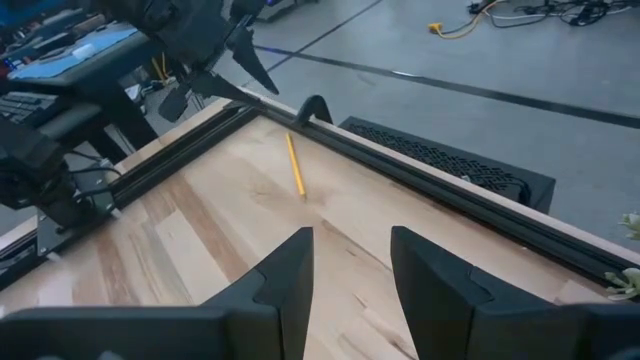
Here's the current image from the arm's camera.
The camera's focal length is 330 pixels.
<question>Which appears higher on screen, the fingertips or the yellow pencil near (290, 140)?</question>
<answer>The yellow pencil near (290, 140)</answer>
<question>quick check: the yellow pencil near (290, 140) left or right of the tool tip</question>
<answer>Left</answer>
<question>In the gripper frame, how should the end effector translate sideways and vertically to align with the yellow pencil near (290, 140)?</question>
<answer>0.062 m left, 0.071 m down</answer>
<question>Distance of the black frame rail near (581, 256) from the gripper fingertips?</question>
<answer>0.267 m</answer>
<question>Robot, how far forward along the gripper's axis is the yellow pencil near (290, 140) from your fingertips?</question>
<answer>0.440 m</answer>
